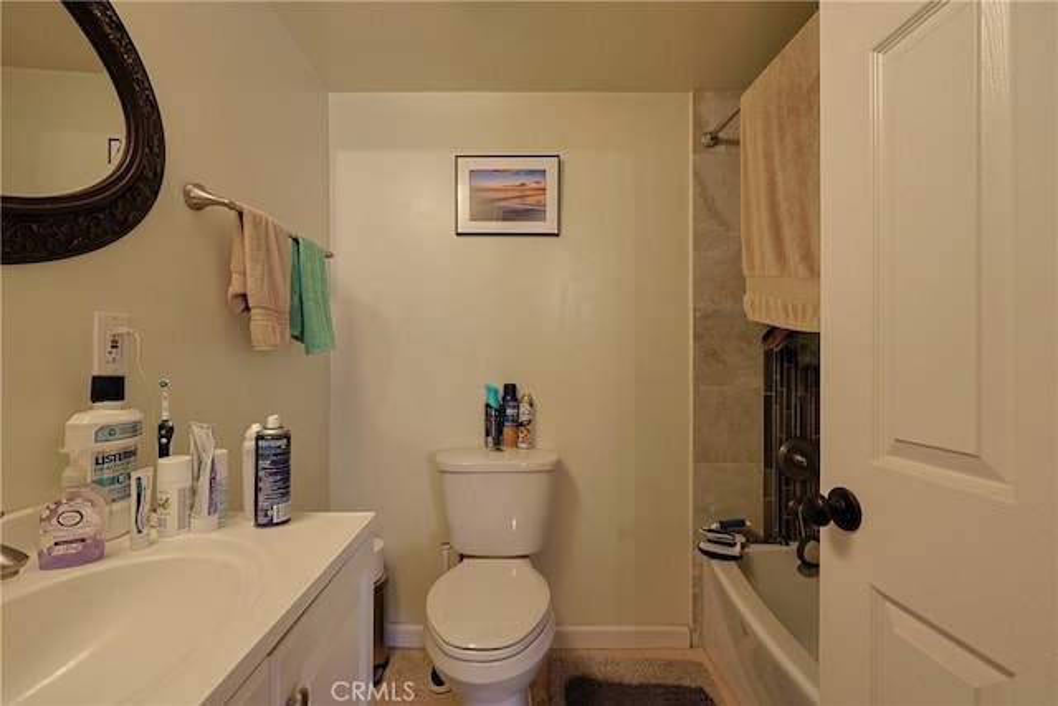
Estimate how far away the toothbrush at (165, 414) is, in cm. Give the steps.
Opposite edges: (165, 378), (165, 457)
True span across the view ≈ 14.2 cm
Span in the image = 457 - 378 = 79 px
Focal length ≈ 440 px
Depth = focal length × true span / span in the image = 440 × 14.2 / 79 = 79.1 cm
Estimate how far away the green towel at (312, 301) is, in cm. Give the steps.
Opposite edges: (311, 240), (311, 354)
True span across the view ≈ 32.0 cm
Span in the image = 354 - 240 = 114 px
Depth = focal length × true span / span in the image = 440 × 32.0 / 114 = 123.5 cm
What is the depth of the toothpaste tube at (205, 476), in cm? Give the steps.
Opposite edges: (203, 422), (204, 531)
True span across the view ≈ 18.8 cm
Span in the image = √((204 - 203)² + (531 - 422)²) = 109 px
Depth = focal length × true span / span in the image = 440 × 18.8 / 109 = 75.9 cm
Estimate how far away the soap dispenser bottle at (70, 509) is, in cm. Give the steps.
Opposite edges: (74, 461), (70, 567)
True span across the view ≈ 14.5 cm
Span in the image = √((74 - 70)² + (567 - 461)²) = 106 px
Depth = focal length × true span / span in the image = 440 × 14.5 / 106 = 60.2 cm
